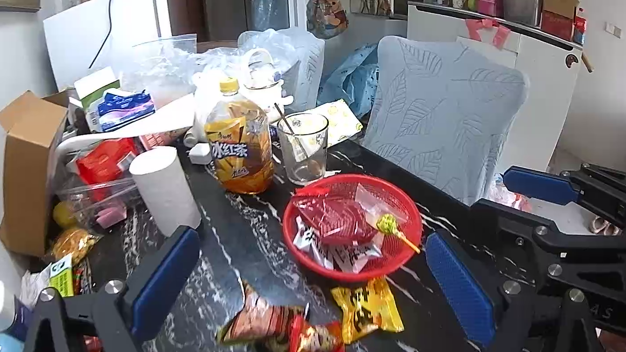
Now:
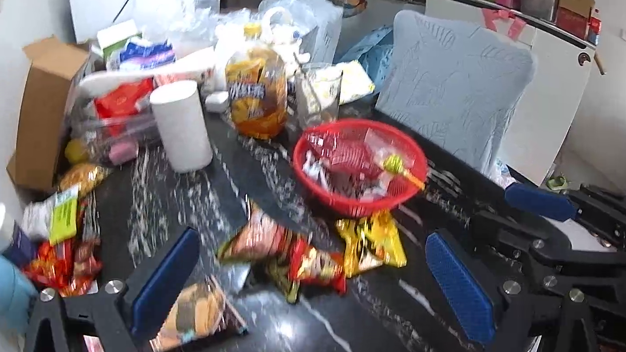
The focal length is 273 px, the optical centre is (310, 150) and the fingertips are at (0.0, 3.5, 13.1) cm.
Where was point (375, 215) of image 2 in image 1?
[371, 283]
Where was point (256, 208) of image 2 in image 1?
[250, 290]
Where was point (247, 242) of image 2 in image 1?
[245, 326]
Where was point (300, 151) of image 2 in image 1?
[289, 216]
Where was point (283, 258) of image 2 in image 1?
[282, 336]
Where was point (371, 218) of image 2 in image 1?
[366, 287]
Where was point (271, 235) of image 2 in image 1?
[268, 317]
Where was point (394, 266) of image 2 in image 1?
[392, 331]
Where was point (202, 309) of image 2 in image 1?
out of view
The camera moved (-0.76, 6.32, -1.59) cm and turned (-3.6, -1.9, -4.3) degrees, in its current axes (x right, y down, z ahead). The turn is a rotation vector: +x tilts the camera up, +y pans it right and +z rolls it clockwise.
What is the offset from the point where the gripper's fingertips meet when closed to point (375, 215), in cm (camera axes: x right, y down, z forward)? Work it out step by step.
Same point in image 1: (371, 283)
Lens distortion: too large to triangulate
Depth: about 30.0 cm
Right of the camera: about 7.5 cm
Down from the camera: about 7.5 cm
From the fingertips = (right, down, depth) - fingertips = (7.5, 7.5, 30.0) - (0.0, 3.5, 13.1) = (7.5, 4.0, 16.9) cm
Between the fingers? no
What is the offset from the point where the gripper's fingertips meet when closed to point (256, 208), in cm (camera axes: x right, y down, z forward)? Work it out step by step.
Same point in image 1: (250, 290)
Lens distortion: too large to triangulate
Depth: about 28.3 cm
Right of the camera: about -5.7 cm
Down from the camera: about 6.2 cm
From the fingertips = (right, down, depth) - fingertips = (-5.7, 6.2, 28.3) - (0.0, 3.5, 13.1) = (-5.7, 2.7, 15.2) cm
Between the fingers? no
